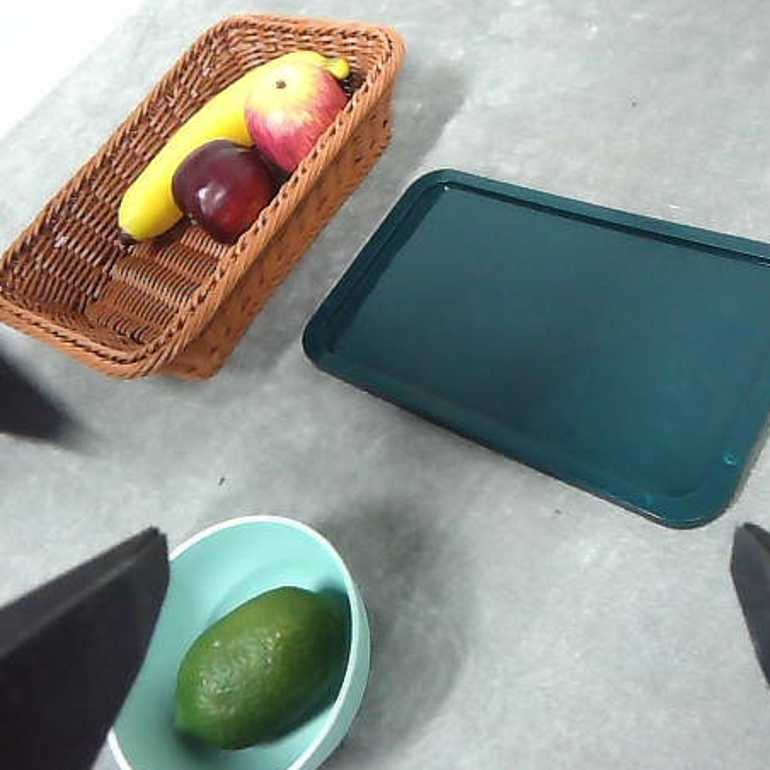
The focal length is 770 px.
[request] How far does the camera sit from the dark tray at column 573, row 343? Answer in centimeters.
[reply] 41.4 centimeters from the camera.
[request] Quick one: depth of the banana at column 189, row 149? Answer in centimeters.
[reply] It's 52.4 centimeters away.
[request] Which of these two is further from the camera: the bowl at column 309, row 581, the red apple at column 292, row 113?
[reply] The red apple is farther.
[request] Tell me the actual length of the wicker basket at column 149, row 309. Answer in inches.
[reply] 11.4 inches or so.
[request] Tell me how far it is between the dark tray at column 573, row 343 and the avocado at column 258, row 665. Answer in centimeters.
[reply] Somewhere around 22.1 centimeters.
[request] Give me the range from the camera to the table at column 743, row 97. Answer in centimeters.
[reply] Approximately 47.2 centimeters.
